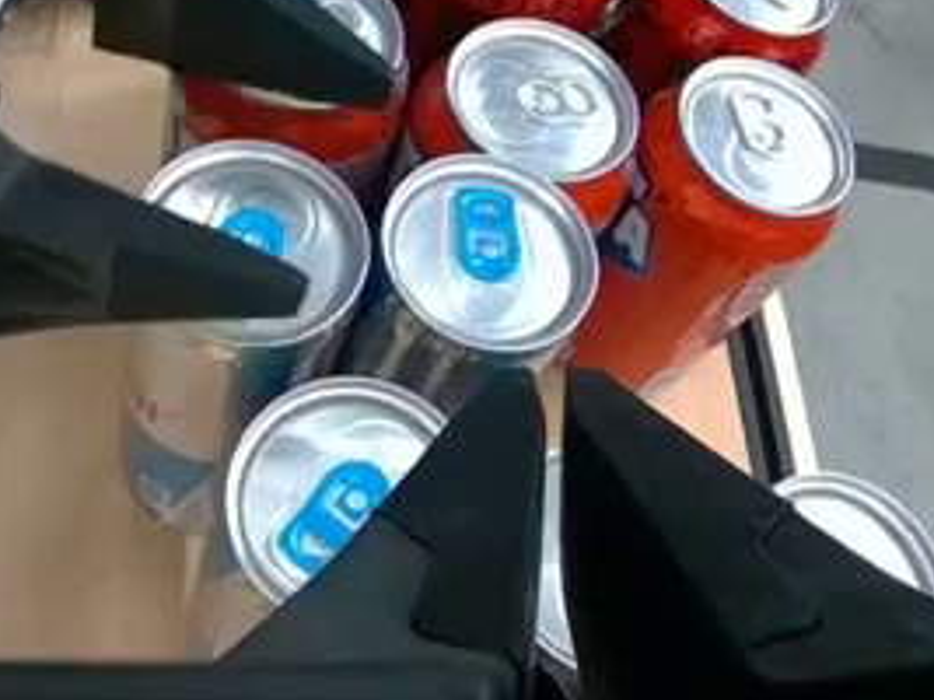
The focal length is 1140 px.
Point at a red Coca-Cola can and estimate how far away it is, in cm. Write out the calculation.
Pixel: (522, 99)
Edge pixels: (416, 84), (636, 143)
Apparent span = √((636 - 416)² + (143 - 84)²) = 228 px
Real span ≈ 6.1 cm
Distance from the camera = focal length × real span / apparent span = 1140 × 6.1 / 228 = 30.5 cm
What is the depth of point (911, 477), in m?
1.48
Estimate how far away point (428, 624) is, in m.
0.06
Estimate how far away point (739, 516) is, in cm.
7.4
